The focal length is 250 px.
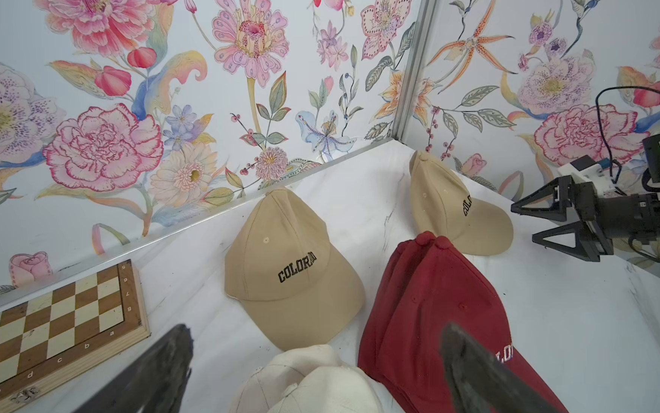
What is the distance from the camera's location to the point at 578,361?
1.224ft

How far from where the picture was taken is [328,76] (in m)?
0.60

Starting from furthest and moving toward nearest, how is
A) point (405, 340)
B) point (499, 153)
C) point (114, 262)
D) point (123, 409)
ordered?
point (499, 153) → point (114, 262) → point (405, 340) → point (123, 409)

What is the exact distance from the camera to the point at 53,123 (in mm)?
323

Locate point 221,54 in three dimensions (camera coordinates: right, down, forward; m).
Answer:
(-0.188, -0.246, 0.419)

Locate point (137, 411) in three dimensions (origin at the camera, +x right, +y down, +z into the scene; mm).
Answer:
(-53, 52, 69)

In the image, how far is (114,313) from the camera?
324 millimetres

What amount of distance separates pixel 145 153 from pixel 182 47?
6.84 inches

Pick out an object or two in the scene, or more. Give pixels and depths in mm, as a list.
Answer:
- checkered wooden chessboard [46, 326]: 304 mm

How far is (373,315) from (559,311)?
31.4cm

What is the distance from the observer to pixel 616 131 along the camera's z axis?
0.52 metres

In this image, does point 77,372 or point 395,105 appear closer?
point 77,372

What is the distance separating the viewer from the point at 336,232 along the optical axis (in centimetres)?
50.5

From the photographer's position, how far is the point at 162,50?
362mm

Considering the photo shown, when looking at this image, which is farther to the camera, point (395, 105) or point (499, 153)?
point (395, 105)

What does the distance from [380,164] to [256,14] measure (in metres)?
0.44

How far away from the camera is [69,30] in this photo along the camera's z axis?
0.957 ft

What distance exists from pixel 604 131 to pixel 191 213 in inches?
33.67
